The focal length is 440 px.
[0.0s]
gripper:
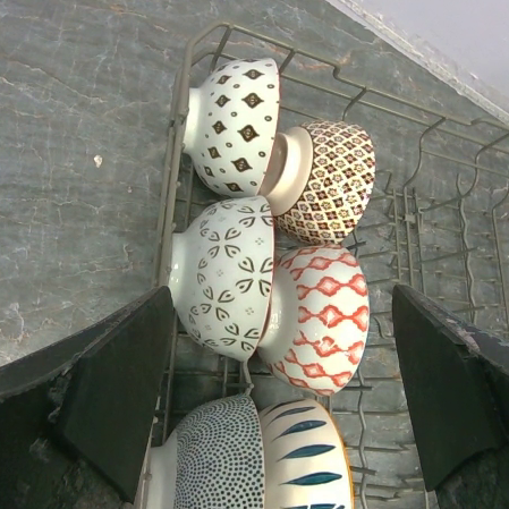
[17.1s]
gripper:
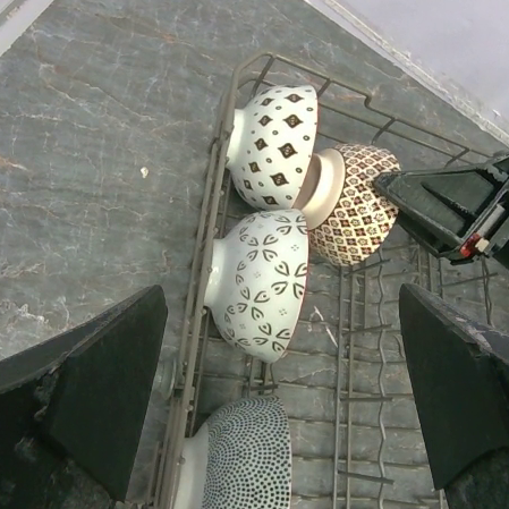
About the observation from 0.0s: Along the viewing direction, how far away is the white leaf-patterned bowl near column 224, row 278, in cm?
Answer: The camera is 26.3 cm from the white leaf-patterned bowl near column 224, row 278.
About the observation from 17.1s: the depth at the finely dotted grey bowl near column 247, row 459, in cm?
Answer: Maybe 24.6 cm.
